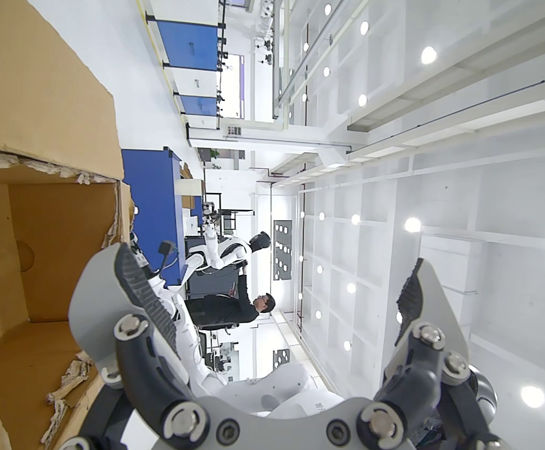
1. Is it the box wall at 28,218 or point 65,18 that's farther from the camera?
point 65,18
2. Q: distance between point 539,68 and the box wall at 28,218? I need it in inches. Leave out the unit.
268.2
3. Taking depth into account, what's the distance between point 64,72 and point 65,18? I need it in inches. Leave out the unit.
89.0
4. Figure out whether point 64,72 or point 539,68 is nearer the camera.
point 64,72
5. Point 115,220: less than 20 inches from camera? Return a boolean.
True
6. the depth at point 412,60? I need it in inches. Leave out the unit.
228.5
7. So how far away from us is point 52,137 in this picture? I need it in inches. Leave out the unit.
9.2
